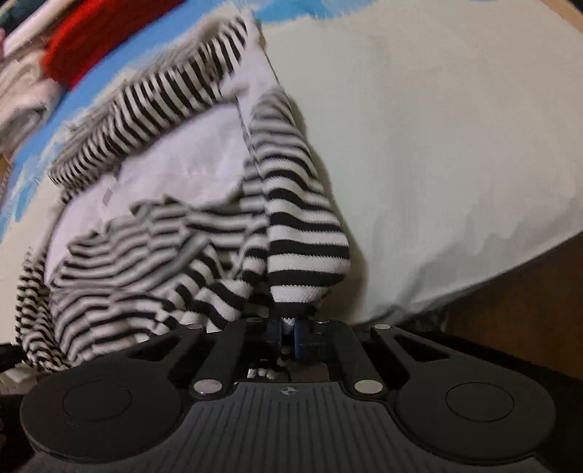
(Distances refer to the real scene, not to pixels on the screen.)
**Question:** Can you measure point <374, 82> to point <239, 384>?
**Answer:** Around 26.9 cm.

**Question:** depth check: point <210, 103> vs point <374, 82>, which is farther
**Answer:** That would be point <210, 103>.

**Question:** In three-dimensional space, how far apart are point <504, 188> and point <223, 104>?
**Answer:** I'd say 27.5 cm.

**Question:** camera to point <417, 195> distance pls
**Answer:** I'd say 18.0 cm.

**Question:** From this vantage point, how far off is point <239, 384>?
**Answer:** Point <239, 384> sits about 5.8 cm away.

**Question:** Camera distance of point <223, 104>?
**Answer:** Close to 25.2 cm.

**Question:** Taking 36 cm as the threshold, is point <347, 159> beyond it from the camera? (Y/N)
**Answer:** N

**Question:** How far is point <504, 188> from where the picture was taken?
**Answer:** It's 15.9 cm away.

